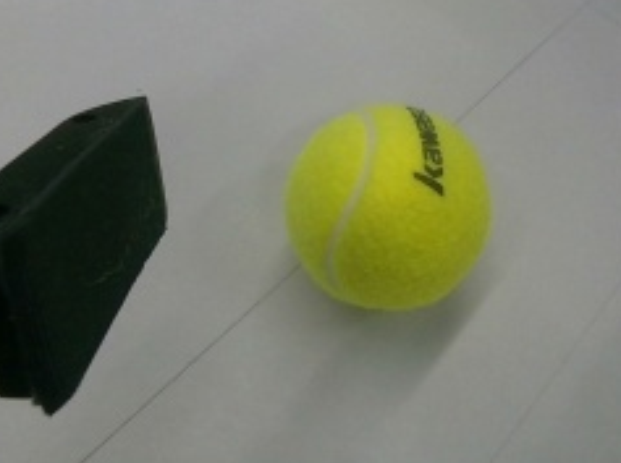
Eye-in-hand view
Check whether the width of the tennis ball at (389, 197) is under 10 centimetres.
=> yep
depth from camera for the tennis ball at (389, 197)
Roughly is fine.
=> about 6 inches
